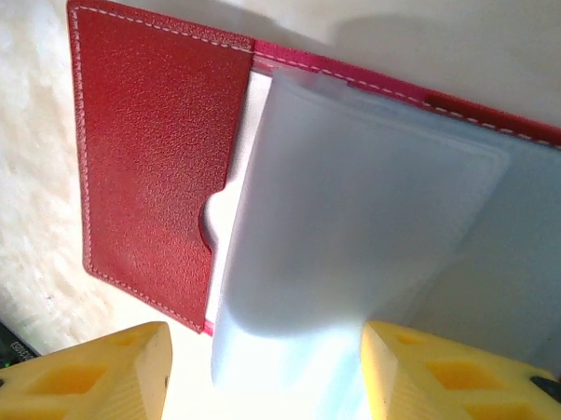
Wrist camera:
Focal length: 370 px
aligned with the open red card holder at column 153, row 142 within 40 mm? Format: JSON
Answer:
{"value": false}
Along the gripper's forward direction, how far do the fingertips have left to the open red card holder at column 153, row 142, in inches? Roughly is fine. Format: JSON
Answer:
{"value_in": 2}
